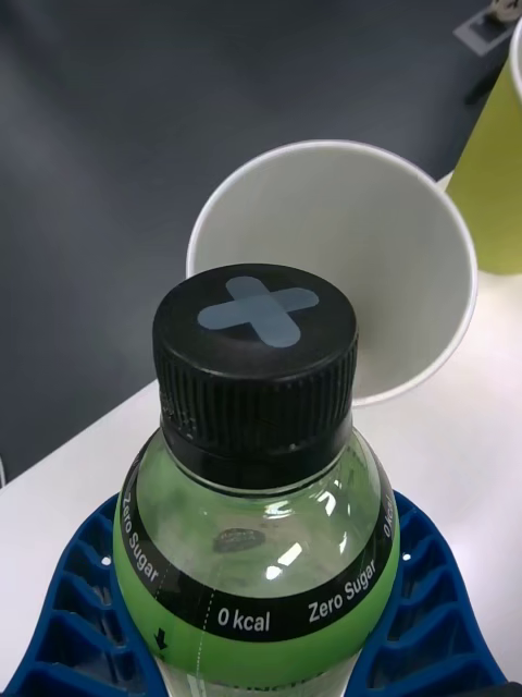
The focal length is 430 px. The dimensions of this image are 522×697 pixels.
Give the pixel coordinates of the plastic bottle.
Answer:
(256, 479)

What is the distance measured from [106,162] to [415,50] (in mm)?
1180

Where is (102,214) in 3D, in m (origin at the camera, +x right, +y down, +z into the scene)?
(-0.515, -0.448, 1.398)

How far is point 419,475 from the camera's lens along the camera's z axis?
1.578 ft

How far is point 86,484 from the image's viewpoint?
1.592ft

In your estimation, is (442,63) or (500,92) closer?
(500,92)

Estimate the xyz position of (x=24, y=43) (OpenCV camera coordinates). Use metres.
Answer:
(-0.892, -1.166, 1.609)

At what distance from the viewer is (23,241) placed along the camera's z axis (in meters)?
1.385

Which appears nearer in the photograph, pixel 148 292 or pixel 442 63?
pixel 148 292

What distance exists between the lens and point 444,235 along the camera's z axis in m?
0.326

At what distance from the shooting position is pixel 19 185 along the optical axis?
4.730ft

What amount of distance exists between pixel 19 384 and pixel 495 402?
48.77 inches

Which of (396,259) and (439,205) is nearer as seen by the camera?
(439,205)

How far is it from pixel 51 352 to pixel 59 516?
2.986 feet

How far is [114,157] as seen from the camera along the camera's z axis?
1455mm

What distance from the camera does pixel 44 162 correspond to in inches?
57.55

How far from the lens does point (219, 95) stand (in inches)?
59.48

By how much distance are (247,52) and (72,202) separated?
84.6 cm
